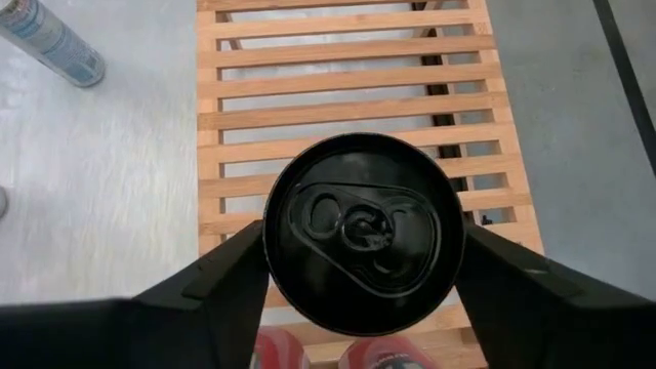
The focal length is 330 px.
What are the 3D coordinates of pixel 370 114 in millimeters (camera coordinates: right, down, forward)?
(35, -57, 268)

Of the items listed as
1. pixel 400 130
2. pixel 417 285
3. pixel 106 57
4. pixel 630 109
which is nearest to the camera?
pixel 417 285

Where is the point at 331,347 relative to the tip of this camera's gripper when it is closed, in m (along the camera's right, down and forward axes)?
(-0.007, 0.096, 0.124)

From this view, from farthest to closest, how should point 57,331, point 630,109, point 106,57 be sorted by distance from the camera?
point 630,109
point 106,57
point 57,331

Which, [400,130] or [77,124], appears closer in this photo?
[400,130]

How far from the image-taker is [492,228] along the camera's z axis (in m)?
0.250

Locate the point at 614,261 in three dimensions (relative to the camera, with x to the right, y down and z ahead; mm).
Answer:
(1018, 272, 1163)

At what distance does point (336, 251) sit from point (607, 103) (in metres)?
1.684

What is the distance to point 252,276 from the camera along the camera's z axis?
8.3 cm

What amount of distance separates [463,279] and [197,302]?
6.9 cm

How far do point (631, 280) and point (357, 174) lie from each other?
5.001 feet

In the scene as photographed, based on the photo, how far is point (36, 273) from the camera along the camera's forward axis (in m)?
0.390

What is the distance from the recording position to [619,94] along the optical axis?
1.319 m

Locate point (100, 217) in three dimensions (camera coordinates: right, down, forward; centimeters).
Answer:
(-27.9, 4.0, 40.7)

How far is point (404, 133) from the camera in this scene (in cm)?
26.5

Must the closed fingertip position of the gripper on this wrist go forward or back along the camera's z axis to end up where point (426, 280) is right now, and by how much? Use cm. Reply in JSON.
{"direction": "back", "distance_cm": 1.7}

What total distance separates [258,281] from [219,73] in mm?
235

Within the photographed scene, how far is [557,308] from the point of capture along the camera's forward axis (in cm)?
6.0

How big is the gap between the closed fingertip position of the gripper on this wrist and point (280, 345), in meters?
0.134

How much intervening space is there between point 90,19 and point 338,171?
1.804 ft

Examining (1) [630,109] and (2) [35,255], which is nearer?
(2) [35,255]

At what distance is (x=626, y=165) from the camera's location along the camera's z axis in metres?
1.252

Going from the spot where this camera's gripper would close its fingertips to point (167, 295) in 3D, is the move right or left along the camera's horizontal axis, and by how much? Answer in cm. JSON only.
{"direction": "left", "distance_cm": 3.9}

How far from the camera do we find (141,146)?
1.408 ft

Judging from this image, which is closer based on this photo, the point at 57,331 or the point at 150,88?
the point at 57,331

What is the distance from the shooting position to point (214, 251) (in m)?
0.081

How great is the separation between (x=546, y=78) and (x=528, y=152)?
0.336 m
